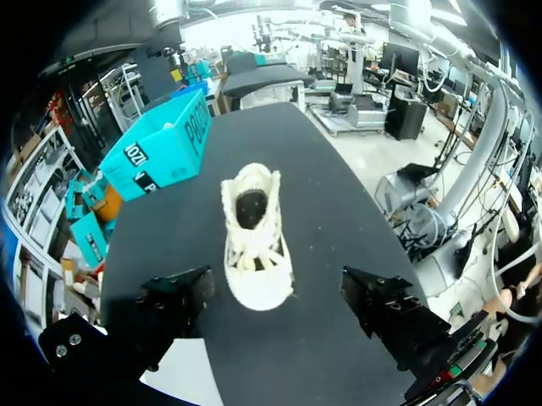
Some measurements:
Of the point at x=311, y=176 and the point at x=138, y=112, is the latter farther from the camera? Return JSON. Answer: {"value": true}
Give the depth of the point at x=277, y=301 relative to the camera. Answer in centimetres. Return JSON. Answer: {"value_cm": 20.9}
Measure how far the point at x=373, y=244 and the point at x=277, y=301 are from each other. Answer in centimetres. Return JSON. Answer: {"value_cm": 18.9}
Could you estimate how far the point at x=170, y=266 is from the camera? Answer in centimetres. Return JSON. Answer: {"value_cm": 28.9}
